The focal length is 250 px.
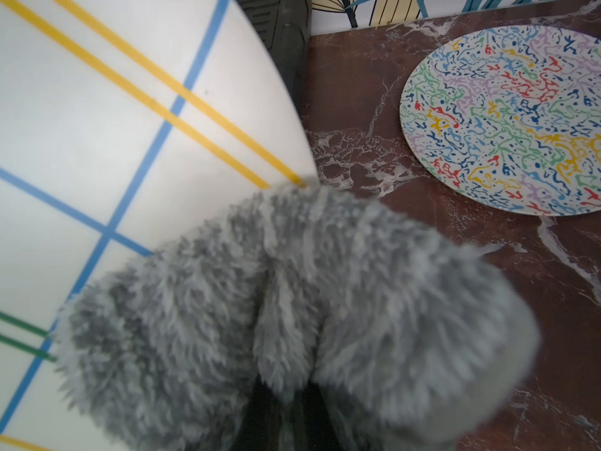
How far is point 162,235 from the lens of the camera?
85 mm

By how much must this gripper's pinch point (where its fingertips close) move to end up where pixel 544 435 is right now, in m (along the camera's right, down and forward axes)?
(0.199, 0.106, 0.122)

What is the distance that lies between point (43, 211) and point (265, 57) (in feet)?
0.27

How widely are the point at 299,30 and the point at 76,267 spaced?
36.9cm

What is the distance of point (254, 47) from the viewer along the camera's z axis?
6.7 cm

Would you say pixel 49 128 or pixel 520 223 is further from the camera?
pixel 520 223

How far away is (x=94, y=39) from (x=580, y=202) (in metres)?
0.38

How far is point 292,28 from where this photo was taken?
0.33 metres

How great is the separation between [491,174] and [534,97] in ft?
0.37

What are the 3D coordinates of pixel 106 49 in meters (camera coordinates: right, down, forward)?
(-0.050, -0.042, 0.061)

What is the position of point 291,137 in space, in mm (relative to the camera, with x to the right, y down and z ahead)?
(-3, -25, 78)

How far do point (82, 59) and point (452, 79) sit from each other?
16.04 inches

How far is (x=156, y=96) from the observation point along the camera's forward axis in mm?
68

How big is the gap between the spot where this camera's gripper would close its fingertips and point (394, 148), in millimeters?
300

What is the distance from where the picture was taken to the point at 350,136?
34.6cm

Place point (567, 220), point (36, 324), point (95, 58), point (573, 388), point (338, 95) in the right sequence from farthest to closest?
1. point (338, 95)
2. point (567, 220)
3. point (573, 388)
4. point (36, 324)
5. point (95, 58)

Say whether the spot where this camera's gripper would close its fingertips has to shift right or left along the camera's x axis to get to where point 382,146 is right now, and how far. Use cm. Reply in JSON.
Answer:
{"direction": "right", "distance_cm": 11.1}

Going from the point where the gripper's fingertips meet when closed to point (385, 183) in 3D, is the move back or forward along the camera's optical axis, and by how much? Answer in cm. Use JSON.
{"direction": "forward", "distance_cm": 21.9}

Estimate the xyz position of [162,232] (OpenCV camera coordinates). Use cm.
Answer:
(-4.8, 0.2, 8.4)

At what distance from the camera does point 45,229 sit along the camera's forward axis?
78 millimetres

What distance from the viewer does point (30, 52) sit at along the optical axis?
0.191 ft

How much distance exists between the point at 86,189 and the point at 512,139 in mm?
389

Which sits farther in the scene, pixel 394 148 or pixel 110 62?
pixel 394 148

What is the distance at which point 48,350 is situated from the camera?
8.8 cm

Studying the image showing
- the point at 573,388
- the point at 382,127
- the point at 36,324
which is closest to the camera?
the point at 36,324

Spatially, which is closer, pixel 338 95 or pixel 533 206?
pixel 533 206

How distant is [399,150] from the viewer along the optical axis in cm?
32.7
